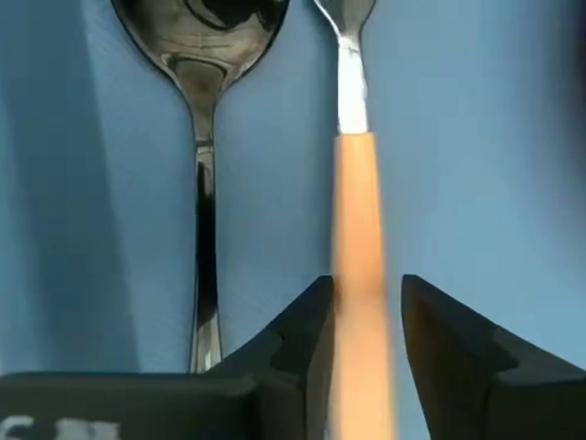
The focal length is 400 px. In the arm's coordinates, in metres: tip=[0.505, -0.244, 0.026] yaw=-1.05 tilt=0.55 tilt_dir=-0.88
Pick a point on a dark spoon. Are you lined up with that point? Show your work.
Dark spoon: pixel (200, 185)
Going straight down, the gripper lands at: (360, 293)
Gap right in the image ≈ -0.036 m
Gap up in the image ≈ 0.031 m
Image right, in the arm's axes = (cos(yaw), sin(yaw)) = (cos(-1.05), sin(-1.05)) = (0.498, -0.867)
Image up, in the arm's axes = (-sin(yaw), cos(yaw)) = (0.867, 0.498)
Move = gap right × image right + gap up × image up = -0.036 × (0.498, -0.867) + 0.031 × (0.867, 0.498) = (0.009, 0.047) m
Goal = tip + move = (0.505, -0.244) + (0.009, 0.047) = (0.514, -0.197) m
Distance to move = √(0.009² + 0.047²) = 0.048 m
Lined up (within 0.02 m)? 0.048 ≥ 0.02, so no
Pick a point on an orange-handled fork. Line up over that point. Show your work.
Orange-handled fork: pixel (359, 220)
Going straight down, the gripper lands at: (360, 293)
Gap right in the image ≈ 0.002 m
Gap up in the image ≈ 0.020 m
Image right, in the arm's axes = (cos(yaw), sin(yaw)) = (cos(-1.05), sin(-1.05)) = (0.498, -0.867)
Image up, in the arm's axes = (-sin(yaw), cos(yaw)) = (0.867, 0.498)
Move = gap right × image right + gap up × image up = 0.002 × (0.498, -0.867) + 0.020 × (0.867, 0.498) = (0.018, 0.008) m
Goal = tip + move = (0.505, -0.244) + (0.018, 0.008) = (0.523, -0.236) m
Distance to move = √(0.018² + 0.008²) = 0.01970 m
Already lined up (within 0.02 m)? 0.01970 < 0.02, so yes
